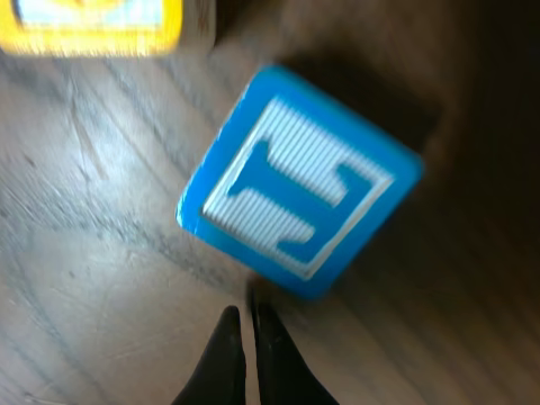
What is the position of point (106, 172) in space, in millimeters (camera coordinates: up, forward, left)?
(8, 89, 41)

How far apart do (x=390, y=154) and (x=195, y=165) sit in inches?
1.76

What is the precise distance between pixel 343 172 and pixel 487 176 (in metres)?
0.041

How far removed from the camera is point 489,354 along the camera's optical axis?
106 mm

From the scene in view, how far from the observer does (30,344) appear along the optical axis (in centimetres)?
11.0

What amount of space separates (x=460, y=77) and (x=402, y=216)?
0.033m

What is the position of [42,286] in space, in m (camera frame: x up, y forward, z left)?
(-0.025, 0.101, 0.067)

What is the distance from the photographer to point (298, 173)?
68 mm

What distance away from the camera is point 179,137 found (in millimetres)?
85

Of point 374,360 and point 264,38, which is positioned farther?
point 374,360

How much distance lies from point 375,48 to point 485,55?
0.022 metres

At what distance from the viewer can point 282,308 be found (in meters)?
0.102

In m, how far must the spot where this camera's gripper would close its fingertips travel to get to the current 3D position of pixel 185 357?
0.026

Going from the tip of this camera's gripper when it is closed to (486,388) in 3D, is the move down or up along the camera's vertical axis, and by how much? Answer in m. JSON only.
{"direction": "down", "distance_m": 0.019}

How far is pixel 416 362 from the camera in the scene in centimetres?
10.8

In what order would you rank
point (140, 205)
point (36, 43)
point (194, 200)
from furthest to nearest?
point (140, 205) > point (194, 200) > point (36, 43)

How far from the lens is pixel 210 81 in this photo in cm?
8.1

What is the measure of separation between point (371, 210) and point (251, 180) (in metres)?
0.023

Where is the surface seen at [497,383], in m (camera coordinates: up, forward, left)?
(-0.051, 0.109, -0.064)

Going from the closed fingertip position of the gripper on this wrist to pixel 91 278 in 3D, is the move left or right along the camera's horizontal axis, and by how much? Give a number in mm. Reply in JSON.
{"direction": "left", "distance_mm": 42}

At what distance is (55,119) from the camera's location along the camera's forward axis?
8.4 centimetres

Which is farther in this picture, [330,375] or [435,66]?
[330,375]

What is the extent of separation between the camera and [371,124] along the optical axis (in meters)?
0.084

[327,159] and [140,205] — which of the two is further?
[140,205]

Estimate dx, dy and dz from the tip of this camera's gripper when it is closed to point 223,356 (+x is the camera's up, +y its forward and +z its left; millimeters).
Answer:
(7, -29, 0)

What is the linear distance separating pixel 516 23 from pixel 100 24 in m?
0.078

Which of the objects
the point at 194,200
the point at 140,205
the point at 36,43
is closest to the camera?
the point at 36,43
